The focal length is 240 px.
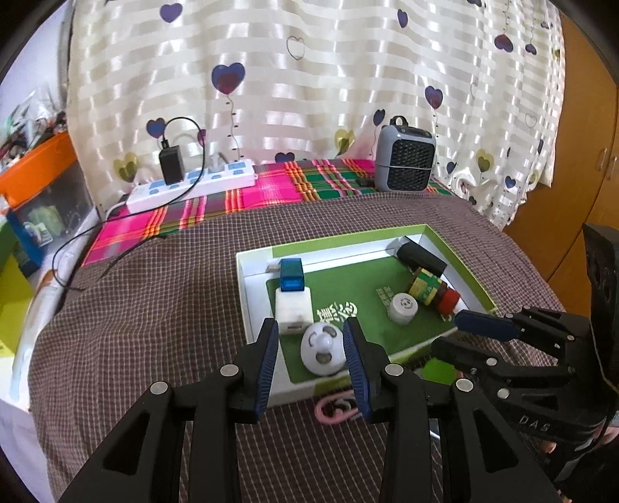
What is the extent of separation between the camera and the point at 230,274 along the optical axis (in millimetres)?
253

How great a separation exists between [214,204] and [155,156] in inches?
8.68

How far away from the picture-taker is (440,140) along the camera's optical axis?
0.510 m

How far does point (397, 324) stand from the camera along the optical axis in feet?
0.701

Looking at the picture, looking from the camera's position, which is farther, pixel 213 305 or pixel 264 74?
pixel 264 74

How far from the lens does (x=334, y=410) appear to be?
0.150 meters

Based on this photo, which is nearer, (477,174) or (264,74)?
(264,74)

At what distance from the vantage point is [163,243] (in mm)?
256

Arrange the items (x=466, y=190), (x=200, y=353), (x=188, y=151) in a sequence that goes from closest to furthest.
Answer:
(x=200, y=353) < (x=188, y=151) < (x=466, y=190)

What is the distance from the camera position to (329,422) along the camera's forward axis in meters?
0.140

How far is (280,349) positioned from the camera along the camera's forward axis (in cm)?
19.2

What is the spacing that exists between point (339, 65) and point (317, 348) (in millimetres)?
499

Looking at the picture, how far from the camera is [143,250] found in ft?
0.798

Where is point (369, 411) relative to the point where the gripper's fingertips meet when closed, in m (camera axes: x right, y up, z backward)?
(0.020, -0.013, 0.067)

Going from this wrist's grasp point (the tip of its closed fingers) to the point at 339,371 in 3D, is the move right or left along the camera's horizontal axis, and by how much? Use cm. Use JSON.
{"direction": "right", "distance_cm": 2.5}

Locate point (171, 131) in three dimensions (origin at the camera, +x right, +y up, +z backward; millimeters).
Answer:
(-280, 268, -372)

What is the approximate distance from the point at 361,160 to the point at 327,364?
0.501 meters

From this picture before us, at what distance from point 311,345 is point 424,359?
0.359ft

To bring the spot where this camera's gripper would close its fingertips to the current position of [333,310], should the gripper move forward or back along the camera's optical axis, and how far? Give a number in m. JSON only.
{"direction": "forward", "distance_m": 0.094}

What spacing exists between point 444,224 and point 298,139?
0.342 meters

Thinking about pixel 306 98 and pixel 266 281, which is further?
pixel 306 98

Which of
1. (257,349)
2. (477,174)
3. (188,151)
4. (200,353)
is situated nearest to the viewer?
(257,349)

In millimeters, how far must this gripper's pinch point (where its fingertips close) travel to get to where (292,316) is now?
66

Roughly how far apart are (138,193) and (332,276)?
0.391 meters

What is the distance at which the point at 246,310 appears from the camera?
19.8 cm

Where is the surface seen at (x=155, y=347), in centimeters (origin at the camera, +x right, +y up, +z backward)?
(-14.6, -8.1, -18.3)

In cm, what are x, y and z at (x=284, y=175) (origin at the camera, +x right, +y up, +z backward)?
(-4.8, 17.3, -44.7)
